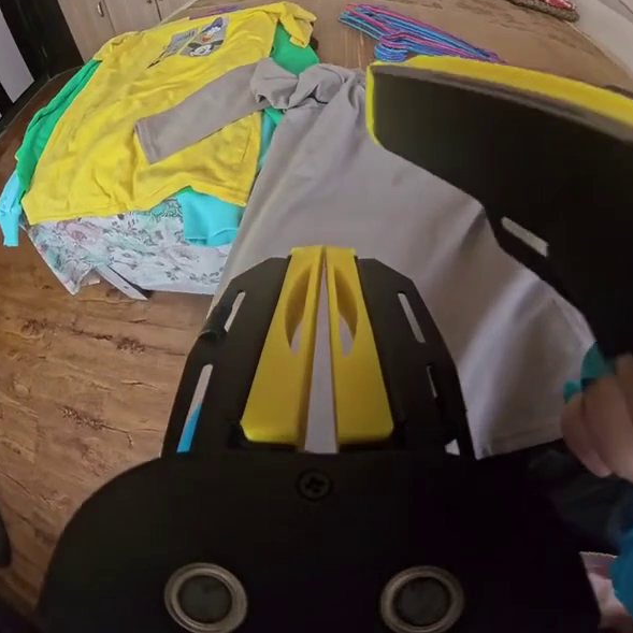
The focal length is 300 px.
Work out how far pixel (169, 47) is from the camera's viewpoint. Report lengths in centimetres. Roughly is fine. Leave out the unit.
48
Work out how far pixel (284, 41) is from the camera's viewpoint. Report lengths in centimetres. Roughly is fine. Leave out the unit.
44
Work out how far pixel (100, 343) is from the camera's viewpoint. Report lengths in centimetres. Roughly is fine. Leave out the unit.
87
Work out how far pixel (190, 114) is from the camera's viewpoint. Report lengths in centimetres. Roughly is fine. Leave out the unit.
38
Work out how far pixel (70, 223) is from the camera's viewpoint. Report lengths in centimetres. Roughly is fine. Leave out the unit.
43
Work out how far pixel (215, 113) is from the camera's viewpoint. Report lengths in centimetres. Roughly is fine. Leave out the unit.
38
